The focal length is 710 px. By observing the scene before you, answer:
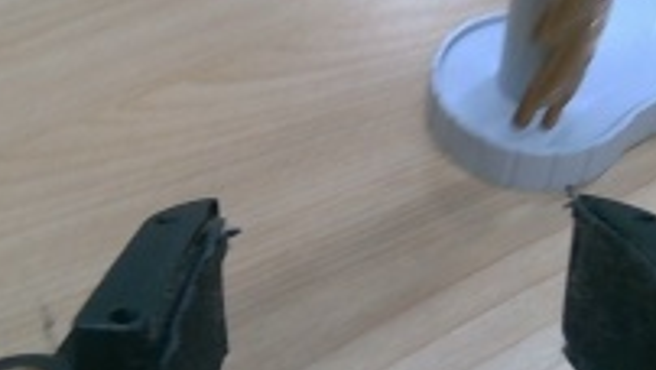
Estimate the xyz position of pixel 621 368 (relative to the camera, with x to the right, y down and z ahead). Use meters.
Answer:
(0.037, 0.023, 0.088)

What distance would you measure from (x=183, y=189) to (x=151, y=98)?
0.125ft

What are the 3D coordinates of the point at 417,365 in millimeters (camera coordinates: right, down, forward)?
(21, 43, 166)

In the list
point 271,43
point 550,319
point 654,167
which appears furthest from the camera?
point 271,43

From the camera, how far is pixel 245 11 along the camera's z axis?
0.245 metres

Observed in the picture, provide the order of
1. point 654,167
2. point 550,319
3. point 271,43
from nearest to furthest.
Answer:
1. point 550,319
2. point 654,167
3. point 271,43

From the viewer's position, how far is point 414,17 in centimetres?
24.0

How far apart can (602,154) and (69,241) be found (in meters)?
0.146

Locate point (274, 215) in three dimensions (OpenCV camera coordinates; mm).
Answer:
(-15, 9, 194)

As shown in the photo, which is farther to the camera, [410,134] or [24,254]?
[410,134]

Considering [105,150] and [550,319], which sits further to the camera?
[105,150]

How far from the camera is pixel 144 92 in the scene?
22.3 centimetres

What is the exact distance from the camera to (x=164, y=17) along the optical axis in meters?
0.244

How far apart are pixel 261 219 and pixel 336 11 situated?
87 millimetres

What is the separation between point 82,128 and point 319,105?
0.238ft

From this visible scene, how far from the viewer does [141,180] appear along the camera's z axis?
203 mm

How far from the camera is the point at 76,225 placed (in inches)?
7.65

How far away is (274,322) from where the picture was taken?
17.4cm

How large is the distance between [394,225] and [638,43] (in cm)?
9.2

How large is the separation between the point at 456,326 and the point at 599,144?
0.203 feet

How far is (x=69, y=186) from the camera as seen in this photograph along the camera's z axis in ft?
0.665

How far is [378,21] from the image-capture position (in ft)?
0.786

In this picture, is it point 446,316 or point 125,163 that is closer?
point 446,316
